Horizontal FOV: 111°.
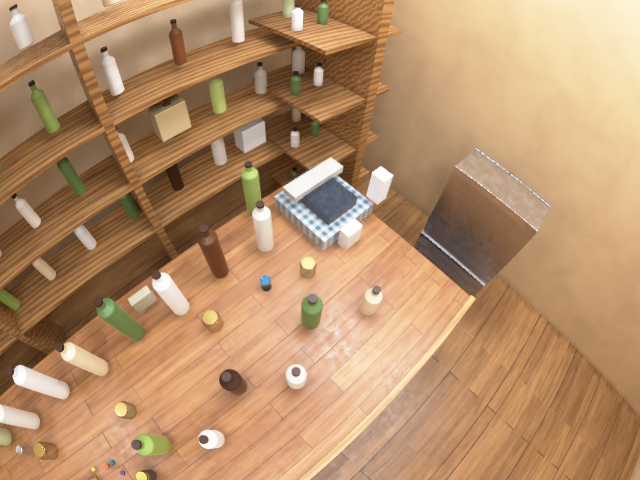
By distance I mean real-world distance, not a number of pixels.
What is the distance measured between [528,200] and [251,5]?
253.9 cm

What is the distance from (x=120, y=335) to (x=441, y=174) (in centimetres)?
290.4

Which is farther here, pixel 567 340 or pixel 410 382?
pixel 567 340

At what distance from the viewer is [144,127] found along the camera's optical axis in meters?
2.305

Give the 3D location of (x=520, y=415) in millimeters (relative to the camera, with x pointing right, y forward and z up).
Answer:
(1769, 2264, -1549)

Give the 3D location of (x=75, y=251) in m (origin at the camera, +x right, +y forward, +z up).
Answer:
(-1.844, 2.027, -0.087)

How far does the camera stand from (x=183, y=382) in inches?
62.32

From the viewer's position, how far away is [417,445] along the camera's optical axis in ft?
7.080

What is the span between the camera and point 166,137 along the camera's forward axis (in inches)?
74.69

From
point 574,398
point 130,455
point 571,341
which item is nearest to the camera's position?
point 130,455

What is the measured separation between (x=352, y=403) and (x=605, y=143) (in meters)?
2.297

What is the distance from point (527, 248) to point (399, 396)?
1.715m

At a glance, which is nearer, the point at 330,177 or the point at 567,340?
the point at 330,177

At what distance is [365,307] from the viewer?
180.0cm

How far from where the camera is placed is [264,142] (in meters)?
2.637

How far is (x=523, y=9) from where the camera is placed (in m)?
1.482

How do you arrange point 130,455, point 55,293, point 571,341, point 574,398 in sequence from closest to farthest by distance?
point 130,455 → point 55,293 → point 574,398 → point 571,341

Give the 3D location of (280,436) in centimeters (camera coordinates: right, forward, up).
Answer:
(-20.1, 147.4, -100.0)

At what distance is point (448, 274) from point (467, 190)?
0.846 meters

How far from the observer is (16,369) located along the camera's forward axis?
107.0 cm

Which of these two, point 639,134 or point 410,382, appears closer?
point 639,134

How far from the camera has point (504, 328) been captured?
8.952 feet

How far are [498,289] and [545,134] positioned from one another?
163.9 centimetres
